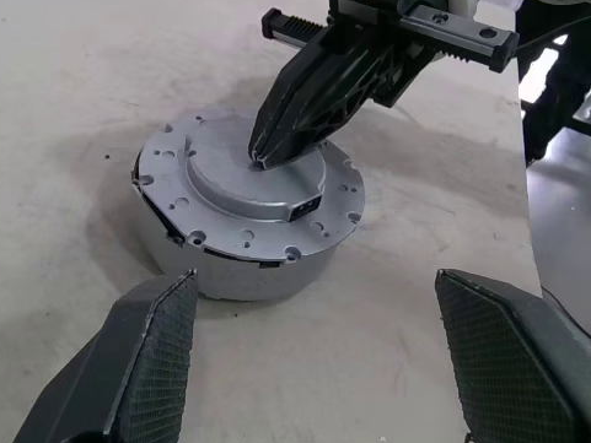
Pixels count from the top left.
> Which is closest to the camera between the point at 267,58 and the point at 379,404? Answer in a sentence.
Between the point at 267,58 and the point at 379,404, the lens is nearest to the point at 379,404.
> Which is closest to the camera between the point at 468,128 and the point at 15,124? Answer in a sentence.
Between the point at 468,128 and the point at 15,124, the lens is nearest to the point at 15,124.
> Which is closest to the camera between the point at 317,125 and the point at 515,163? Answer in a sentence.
Between the point at 317,125 and the point at 515,163, the lens is nearest to the point at 317,125.
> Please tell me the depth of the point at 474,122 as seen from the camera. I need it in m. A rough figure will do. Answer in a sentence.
Seen from the camera, the point at 474,122 lies at a depth of 0.33 m.
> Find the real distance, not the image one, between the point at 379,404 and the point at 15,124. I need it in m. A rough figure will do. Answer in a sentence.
A straight line from the point at 379,404 to the point at 15,124 would be 0.20 m long.
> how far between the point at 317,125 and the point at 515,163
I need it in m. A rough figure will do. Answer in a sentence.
A straight line from the point at 317,125 to the point at 515,163 would be 0.17 m long.
